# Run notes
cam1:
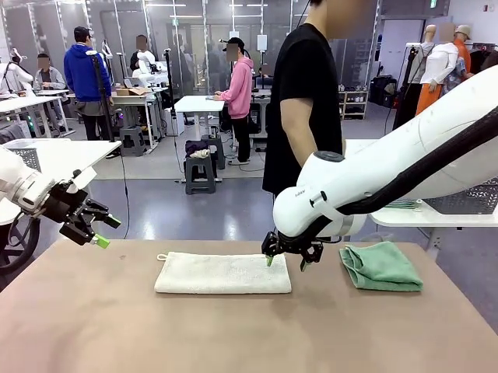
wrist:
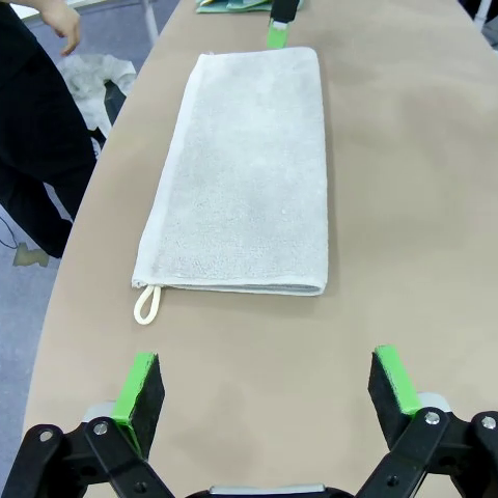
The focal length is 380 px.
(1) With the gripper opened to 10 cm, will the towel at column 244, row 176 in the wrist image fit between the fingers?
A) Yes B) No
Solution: B
